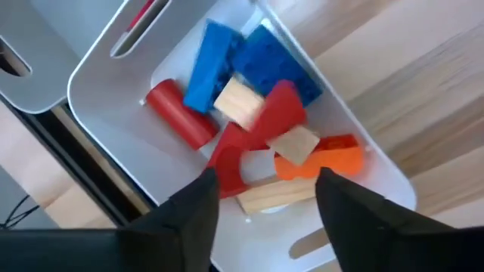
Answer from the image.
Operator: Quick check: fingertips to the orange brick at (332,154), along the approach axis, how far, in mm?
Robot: Depth-wise, along the approach, the orange brick at (332,154) lies in front of the fingers by 64 millimetres.
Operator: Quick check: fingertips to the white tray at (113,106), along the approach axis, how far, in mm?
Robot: Depth-wise, along the approach, the white tray at (113,106) lies in front of the fingers by 76 millimetres.
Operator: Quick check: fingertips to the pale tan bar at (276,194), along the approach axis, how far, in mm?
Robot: Depth-wise, along the approach, the pale tan bar at (276,194) lies in front of the fingers by 90 millimetres.
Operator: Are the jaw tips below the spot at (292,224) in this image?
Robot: No.
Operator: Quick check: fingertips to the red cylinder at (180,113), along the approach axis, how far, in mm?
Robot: Depth-wise, along the approach, the red cylinder at (180,113) lies in front of the fingers by 99 millimetres.
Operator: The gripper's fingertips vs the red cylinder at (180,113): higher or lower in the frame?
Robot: In the frame, the gripper's fingertips appear lower than the red cylinder at (180,113).
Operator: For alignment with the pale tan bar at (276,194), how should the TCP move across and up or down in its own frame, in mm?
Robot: The alignment correction needed for the pale tan bar at (276,194) in gripper coordinates is 18 millimetres right and 65 millimetres down.
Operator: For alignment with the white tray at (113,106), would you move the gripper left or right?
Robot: To line up with the white tray at (113,106), the gripper must shift left.
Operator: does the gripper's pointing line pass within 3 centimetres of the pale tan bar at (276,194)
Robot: no
